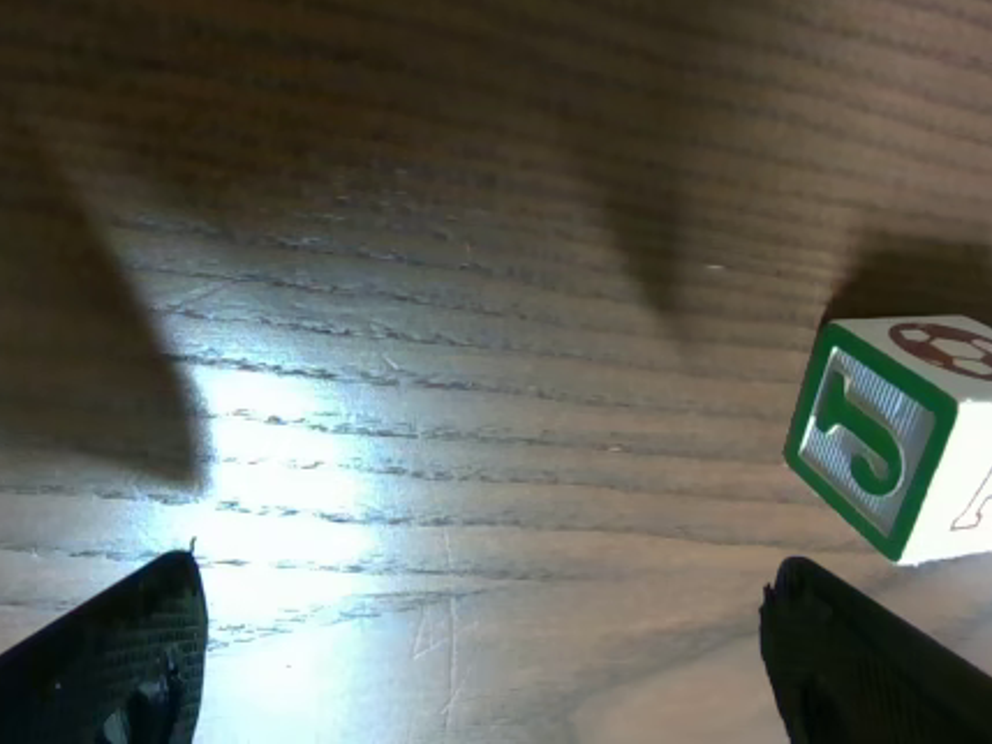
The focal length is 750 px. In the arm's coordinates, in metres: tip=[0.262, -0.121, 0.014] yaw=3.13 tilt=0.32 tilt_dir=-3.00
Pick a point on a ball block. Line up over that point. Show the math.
Ball block: pixel (939, 428)
Spot straight below the gripper: (428, 477)
Error right in the picture ≈ 0.055 m
Error up in the picture ≈ 0.022 m
Picture right, in the arm's axes = (cos(yaw), sin(yaw)) = (cos(3.13), sin(3.13)) = (-1.000, 0.012)
Picture up, in the arm's axes = (-sin(yaw), cos(yaw)) = (-0.012, -1.000)
Move = error right * picture right + error up * picture up = 0.055 * (-1.000, 0.012) + 0.022 * (-0.012, -1.000) = (-0.055, -0.021) m
Target = tip + move = (0.262, -0.121) + (-0.055, -0.021) = (0.207, -0.142) m
Length of the move = sqrt((-0.055)^2 + (-0.021)^2) = 0.059 m
Lined up before the move (within 0.02 m)? 0.059 >= 0.02, so no
